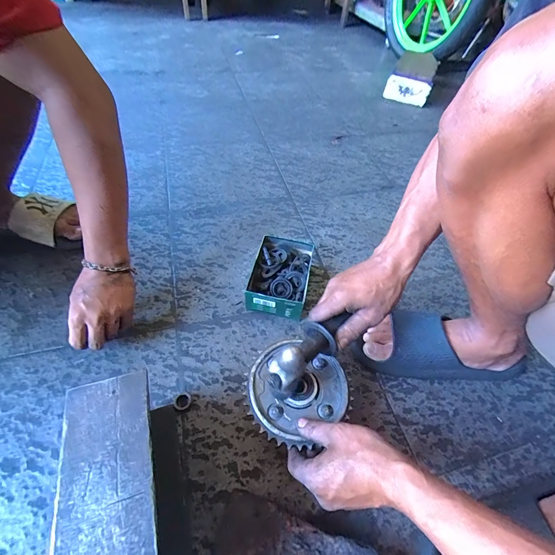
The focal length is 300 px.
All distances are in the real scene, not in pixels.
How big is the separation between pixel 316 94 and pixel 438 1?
2.375 feet

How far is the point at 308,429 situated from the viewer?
34.4cm

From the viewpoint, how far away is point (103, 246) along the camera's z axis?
40.1 cm

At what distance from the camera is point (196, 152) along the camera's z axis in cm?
82.7

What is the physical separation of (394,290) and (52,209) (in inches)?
24.56

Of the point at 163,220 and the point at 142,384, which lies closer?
the point at 142,384

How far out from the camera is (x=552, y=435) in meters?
0.435

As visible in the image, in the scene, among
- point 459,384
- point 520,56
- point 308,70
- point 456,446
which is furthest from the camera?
point 308,70

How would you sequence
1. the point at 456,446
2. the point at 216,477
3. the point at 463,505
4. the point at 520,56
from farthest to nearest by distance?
1. the point at 456,446
2. the point at 216,477
3. the point at 463,505
4. the point at 520,56

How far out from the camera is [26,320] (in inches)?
18.96

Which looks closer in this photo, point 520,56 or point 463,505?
point 520,56

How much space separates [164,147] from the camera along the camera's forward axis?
0.828m

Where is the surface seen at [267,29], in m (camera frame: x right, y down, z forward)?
(-0.053, -1.374, 1.635)

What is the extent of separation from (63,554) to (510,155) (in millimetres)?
431

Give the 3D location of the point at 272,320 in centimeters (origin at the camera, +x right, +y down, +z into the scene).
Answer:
(-0.8, 7.6, 52.0)

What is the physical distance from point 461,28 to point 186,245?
4.705 ft

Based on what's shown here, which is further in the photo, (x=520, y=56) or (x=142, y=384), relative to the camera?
(x=142, y=384)

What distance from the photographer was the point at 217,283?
560 mm

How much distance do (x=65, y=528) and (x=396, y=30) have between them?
6.657 ft

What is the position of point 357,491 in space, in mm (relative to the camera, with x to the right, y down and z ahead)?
(77, 204, 282)

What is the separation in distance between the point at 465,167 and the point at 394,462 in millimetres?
265

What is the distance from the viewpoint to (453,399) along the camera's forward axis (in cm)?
45.7

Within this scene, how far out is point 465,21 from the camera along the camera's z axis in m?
1.173
